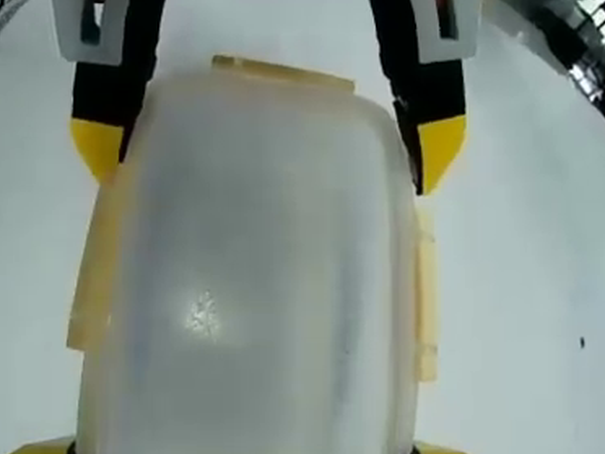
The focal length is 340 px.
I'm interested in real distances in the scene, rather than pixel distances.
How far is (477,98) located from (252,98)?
276 mm

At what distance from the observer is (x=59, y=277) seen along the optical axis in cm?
14.4

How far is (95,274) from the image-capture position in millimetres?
97

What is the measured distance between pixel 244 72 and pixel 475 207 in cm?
18.9

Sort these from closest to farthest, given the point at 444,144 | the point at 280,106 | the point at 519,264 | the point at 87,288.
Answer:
the point at 87,288 < the point at 444,144 < the point at 280,106 < the point at 519,264

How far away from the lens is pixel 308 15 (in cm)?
28.5

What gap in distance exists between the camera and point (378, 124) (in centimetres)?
15.1

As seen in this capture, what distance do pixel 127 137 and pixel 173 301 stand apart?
6.1 cm

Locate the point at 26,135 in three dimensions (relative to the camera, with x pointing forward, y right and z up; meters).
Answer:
(0.169, -0.173, 0.072)

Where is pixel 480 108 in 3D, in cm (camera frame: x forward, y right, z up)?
(30.3, 18.2, 12.6)

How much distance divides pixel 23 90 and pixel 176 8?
0.479 ft

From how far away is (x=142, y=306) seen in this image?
0.328ft

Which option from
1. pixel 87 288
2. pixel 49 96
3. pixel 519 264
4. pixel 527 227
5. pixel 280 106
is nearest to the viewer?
pixel 87 288

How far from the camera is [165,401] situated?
8.9 centimetres

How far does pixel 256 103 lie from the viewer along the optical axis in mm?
140

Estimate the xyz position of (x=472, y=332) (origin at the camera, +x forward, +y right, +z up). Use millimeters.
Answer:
(199, 113, -62)

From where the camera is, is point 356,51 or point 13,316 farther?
point 356,51

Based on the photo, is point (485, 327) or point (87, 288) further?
point (485, 327)

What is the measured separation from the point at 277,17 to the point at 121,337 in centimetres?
29.1

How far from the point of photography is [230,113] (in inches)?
5.35

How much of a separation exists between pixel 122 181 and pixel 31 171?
0.109 metres

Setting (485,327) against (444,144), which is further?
(485,327)

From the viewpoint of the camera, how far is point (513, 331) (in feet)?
0.693
